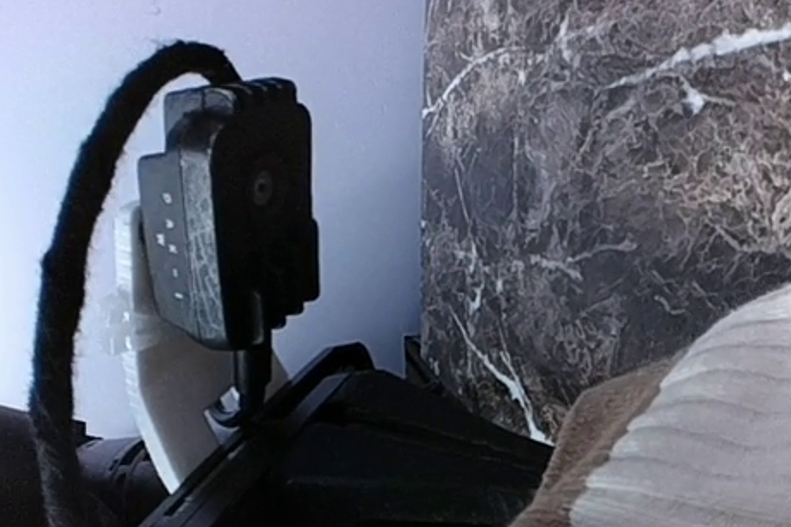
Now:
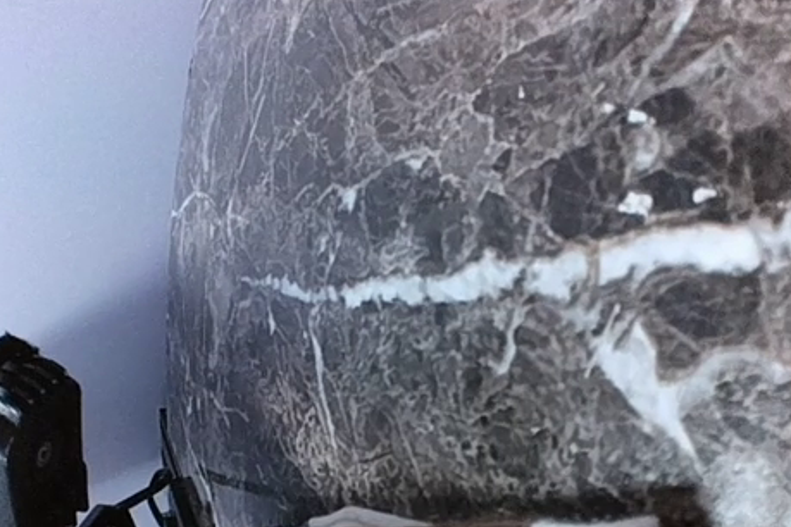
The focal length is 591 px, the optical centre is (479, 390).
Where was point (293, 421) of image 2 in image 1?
[764, 194]
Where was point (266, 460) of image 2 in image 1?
[683, 279]
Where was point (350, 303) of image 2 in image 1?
out of view
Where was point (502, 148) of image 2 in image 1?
out of view
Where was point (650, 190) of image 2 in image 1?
out of view
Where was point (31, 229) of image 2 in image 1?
hidden
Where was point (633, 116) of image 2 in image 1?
out of view
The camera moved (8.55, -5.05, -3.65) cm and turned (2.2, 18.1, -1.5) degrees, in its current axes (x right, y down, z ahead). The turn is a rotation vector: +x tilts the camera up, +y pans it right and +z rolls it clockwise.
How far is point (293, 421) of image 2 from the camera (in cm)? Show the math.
Match in image 1: (764, 194)
Lens distortion: too large to triangulate
Estimated depth ≈ 17.9 cm
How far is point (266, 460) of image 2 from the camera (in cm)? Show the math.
Match in image 1: (683, 279)
Lens distortion: too large to triangulate
Estimated depth ≈ 21.0 cm
